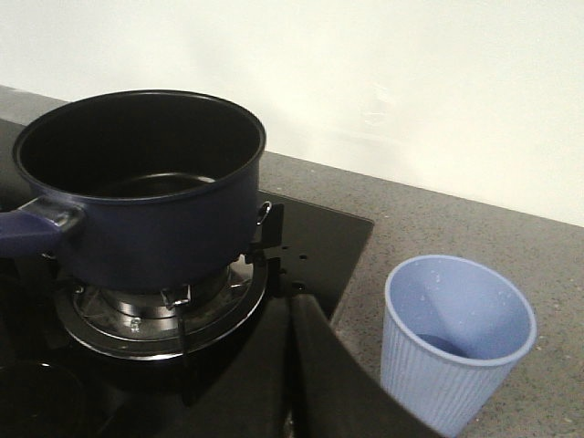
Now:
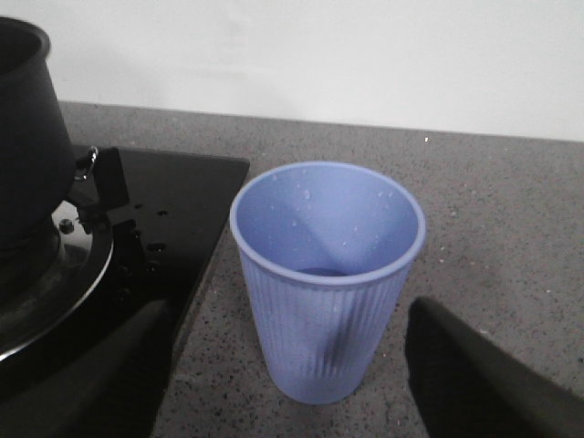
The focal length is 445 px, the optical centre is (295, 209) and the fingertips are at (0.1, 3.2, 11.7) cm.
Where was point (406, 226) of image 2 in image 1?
[519, 324]
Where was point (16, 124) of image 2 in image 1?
[243, 195]
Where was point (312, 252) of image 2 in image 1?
[431, 322]
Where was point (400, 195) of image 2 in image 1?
[517, 298]
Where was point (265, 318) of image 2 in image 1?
[395, 371]
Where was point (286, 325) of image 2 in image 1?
[413, 381]
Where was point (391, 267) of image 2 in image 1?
[504, 359]
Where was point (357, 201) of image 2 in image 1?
[478, 292]
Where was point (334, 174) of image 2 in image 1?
[463, 268]
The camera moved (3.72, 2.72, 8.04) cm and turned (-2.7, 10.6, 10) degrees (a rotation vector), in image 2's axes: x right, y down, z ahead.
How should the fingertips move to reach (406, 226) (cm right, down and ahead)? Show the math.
Same point in image 1: (519, 324)
Lens distortion: small
Corrected for the turn = (519, 324) rotated by (2.7, -10.6, -10) degrees = (436, 264)
Disparity in y = 264 - 226 = 38 px
Pixels from centre = 264 - 209 = 55 px
Depth = (focal length * move down - pixels from centre * move ahead) / disparity = (445 * 2.72 - 55 * 8.04) / 38 = (1210.4 - 442.2) / 38 = 768.2 / 38 = 20.2 cm
Right of the camera = (x - centre x) * depth / focal length = (406 - 295) * 20.2 / 445 = 5.0 cm
Down from the camera = (y - centre y) * depth / focal length = (226 - 209) * 20.2 / 445 = 0.8 cm
Offset = (right, down, depth) - fingertips = (5.0, 0.8, 20.2) - (0.1, 3.2, 11.7) = (4.9, -2.4, 8.5) cm
Between the fingers? no
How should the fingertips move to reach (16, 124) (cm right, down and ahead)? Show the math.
Same point in image 1: (243, 195)
Lens distortion: small
Corrected for the turn = (243, 195) rotated by (2.7, -10.6, -10) degrees = (153, 190)
Disparity in x = 153 - 16 = 137 px
Pixels from centre = 153 - 295 = -142 px
Depth = (focal length * move right - pixels from centre * move ahead) / disparity = (445 * 3.72 - (-142) * 8.04) / 137 = (1655.4 - (-1141.68)) / 137 = 2797.08 / 137 = 20.4 cm
Right of the camera ~ -12.6 cm
Down from the camera ~ -3.8 cm
Offset = (right, down, depth) - fingertips = (-12.6, -3.8, 20.4) - (0.1, 3.2, 11.7) = (-12.7, -7.0, 8.7) cm
Between the fingers? no
